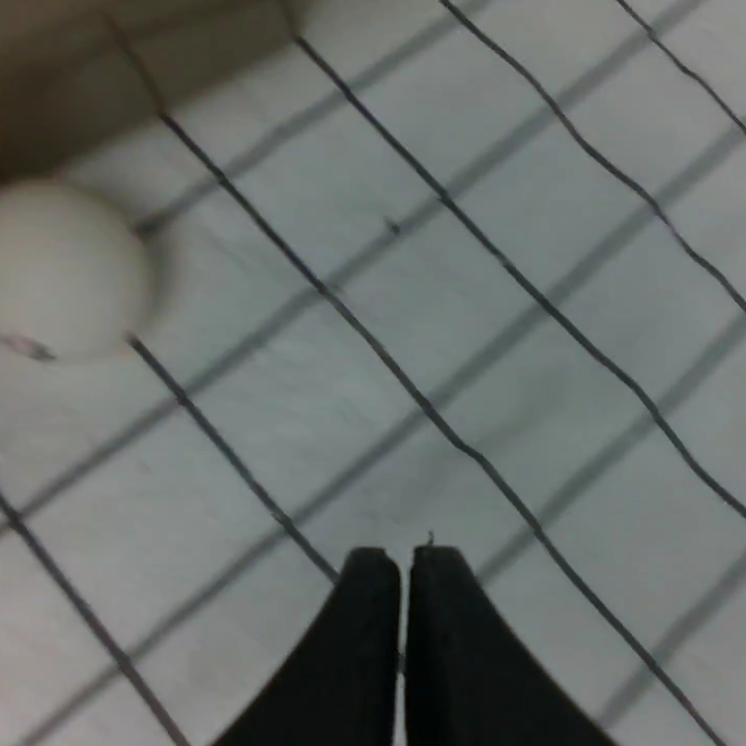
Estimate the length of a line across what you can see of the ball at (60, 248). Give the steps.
True size ≈ 4.4 cm
Opposite edges: (60, 180), (60, 363)
Size in the image = 363 - 180 = 183 px
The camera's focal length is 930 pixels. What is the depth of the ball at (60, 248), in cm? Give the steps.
Depth = focal length * true size / size in the image = 930 * 4.4 / 183 = 22.4 cm
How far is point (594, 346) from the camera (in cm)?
28.7
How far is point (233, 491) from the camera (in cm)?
25.0
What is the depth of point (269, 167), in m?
0.273
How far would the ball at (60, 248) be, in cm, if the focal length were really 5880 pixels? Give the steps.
Depth = focal length * true size / size in the image = 5880 * 4.4 / 183 = 141.4 cm
